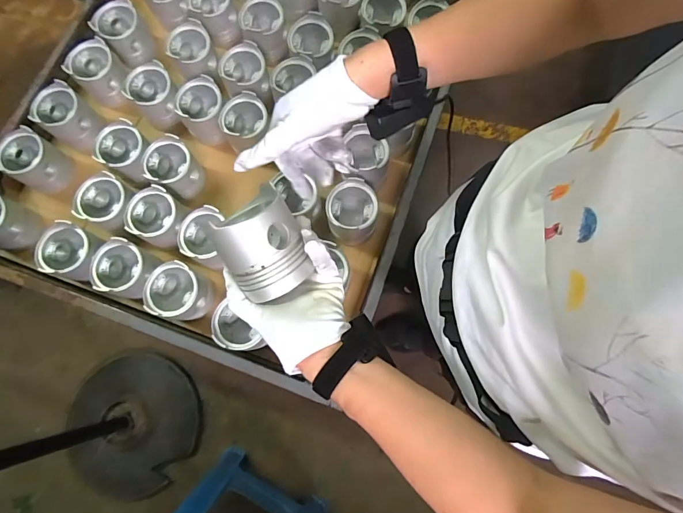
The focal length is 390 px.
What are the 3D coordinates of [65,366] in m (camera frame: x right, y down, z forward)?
(-0.920, 0.368, 1.294)

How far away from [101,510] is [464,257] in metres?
1.52

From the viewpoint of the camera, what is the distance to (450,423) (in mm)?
328

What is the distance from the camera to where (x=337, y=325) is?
0.38 metres

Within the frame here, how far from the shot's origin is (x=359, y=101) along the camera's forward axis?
370 mm

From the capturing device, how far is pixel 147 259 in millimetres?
638

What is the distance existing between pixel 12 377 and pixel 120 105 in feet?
3.61

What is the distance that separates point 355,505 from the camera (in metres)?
1.17

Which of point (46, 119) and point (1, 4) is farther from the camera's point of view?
point (1, 4)

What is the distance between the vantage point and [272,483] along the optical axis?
1.14 metres

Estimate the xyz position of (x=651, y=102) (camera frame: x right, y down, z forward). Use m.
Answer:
(0.153, -0.076, 0.191)

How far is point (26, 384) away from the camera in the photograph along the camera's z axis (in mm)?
1290

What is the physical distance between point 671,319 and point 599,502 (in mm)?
160

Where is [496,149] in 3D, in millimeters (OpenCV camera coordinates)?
(538, -373, 1345)

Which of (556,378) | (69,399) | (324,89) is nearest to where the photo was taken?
(556,378)

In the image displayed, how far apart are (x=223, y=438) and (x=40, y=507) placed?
2.007 feet

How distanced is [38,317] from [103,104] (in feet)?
3.08

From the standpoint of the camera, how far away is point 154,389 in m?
1.16

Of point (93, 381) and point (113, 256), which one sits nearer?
point (113, 256)

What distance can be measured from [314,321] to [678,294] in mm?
273

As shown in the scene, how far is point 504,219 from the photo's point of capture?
0.31 meters

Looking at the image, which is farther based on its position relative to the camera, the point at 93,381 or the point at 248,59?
the point at 93,381

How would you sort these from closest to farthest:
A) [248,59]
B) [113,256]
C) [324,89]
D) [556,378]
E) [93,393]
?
1. [556,378]
2. [324,89]
3. [113,256]
4. [248,59]
5. [93,393]
